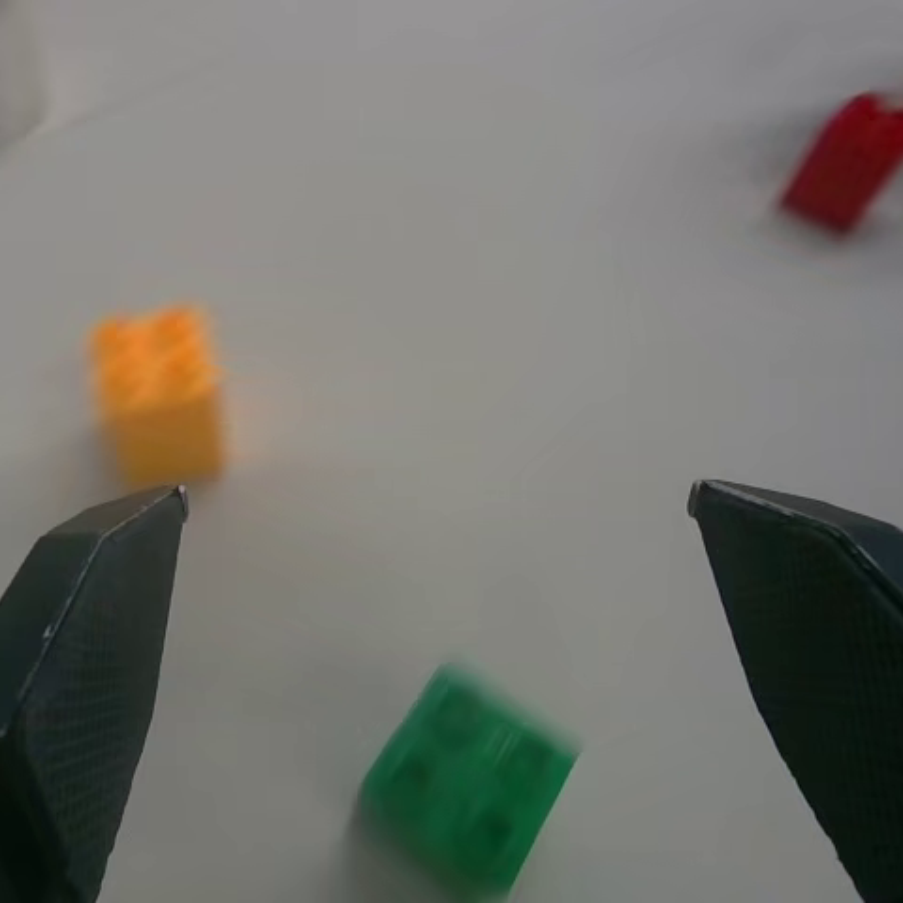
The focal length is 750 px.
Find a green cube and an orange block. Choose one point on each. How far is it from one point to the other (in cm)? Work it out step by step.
Green cube: pixel (463, 785), depth ≈ 13.9 cm
Orange block: pixel (158, 380), depth ≈ 19.0 cm
Offset in the image plane ≈ 10.8 cm
Depth offset = 19.0 − 13.9 = 5.1 cm
Distance = √(offset in the image plane² + depth offset²) = √(10.8² + 5.1²) = 11.9 cm
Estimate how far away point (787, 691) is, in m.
0.079
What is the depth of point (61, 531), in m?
0.077
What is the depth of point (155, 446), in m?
0.195
